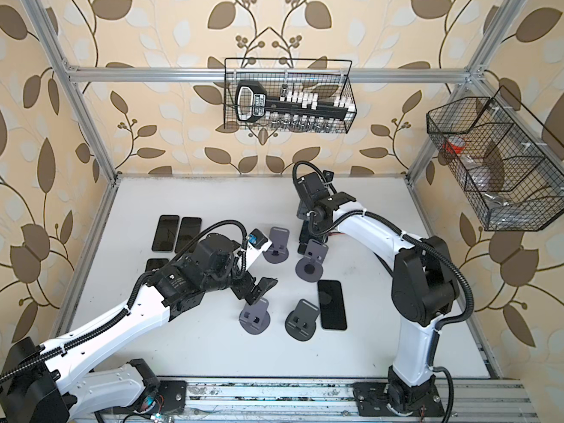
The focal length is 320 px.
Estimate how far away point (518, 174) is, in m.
0.740
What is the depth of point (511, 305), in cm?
80.9
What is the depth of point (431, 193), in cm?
116.8
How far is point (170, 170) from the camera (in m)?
1.251
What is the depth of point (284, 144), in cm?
115.0
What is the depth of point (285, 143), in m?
1.145
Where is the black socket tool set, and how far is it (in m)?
(253, 103), 0.862 m
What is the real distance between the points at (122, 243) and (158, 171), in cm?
34.2
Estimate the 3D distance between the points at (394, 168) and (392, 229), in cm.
76.9
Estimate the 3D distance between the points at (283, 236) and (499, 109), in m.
0.646
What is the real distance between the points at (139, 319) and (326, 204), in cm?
43.6
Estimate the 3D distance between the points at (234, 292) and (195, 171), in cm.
68.2
